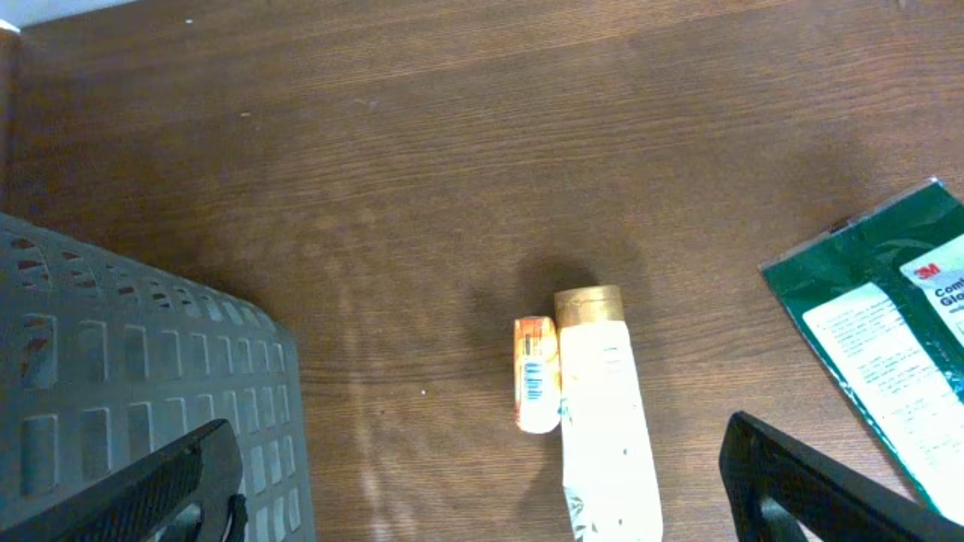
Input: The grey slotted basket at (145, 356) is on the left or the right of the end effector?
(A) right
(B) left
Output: B
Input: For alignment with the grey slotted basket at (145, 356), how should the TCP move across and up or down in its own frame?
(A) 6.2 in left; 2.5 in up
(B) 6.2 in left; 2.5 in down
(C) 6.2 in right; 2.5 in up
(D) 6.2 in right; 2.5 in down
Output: B
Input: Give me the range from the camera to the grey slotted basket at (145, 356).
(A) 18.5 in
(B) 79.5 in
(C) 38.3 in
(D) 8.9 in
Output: D
